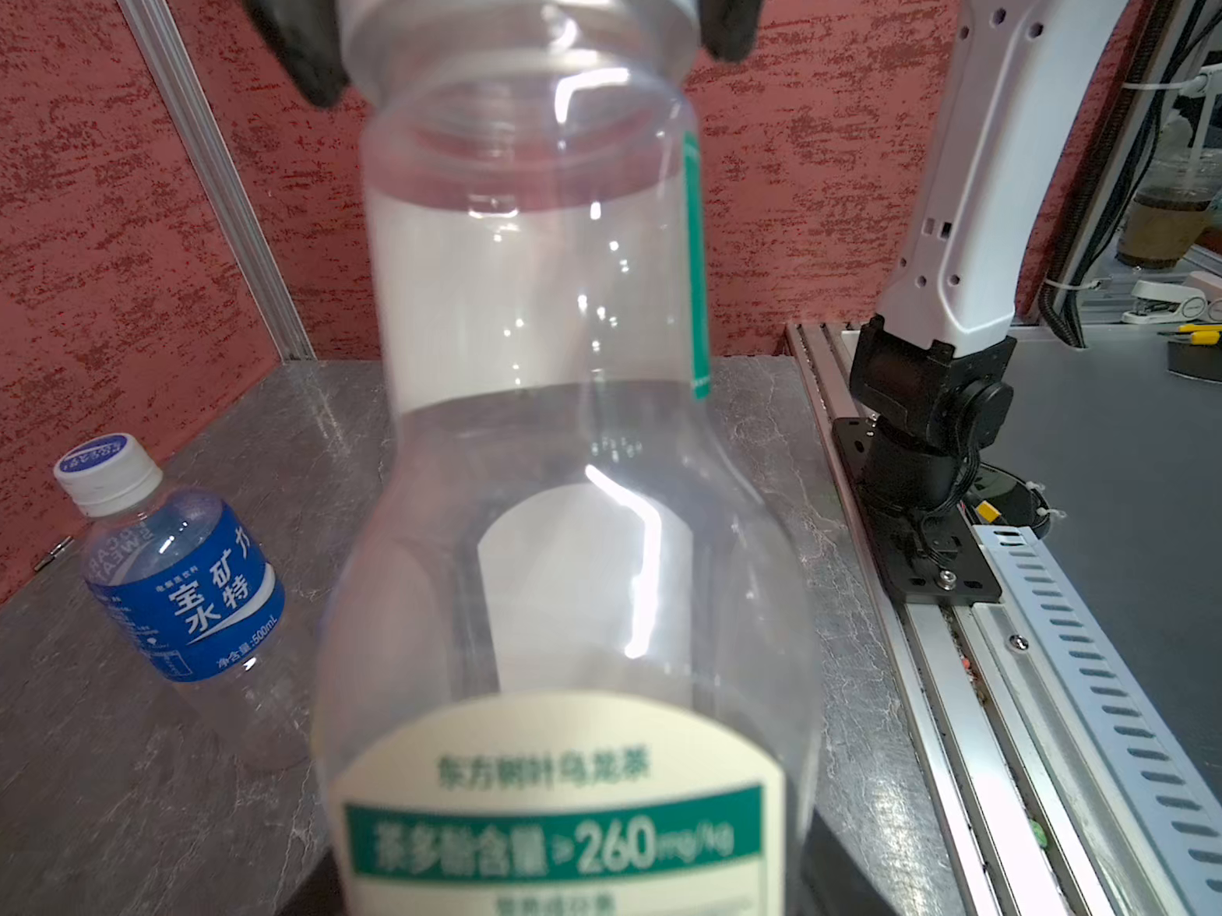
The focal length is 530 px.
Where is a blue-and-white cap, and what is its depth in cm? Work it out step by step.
Position in the image: (103, 466)
Edges: (84, 443), (133, 506)
Apparent size = √((133 − 84)² + (506 − 443)²) = 80 px
Real size ≈ 3.4 cm
Depth = focal length × real size ÷ apparent size = 530 × 3.4 ÷ 80 = 22.5 cm
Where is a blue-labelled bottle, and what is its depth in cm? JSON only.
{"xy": [189, 597], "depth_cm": 24.5}
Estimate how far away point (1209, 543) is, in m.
0.384
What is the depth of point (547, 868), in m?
0.047
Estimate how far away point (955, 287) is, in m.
0.297
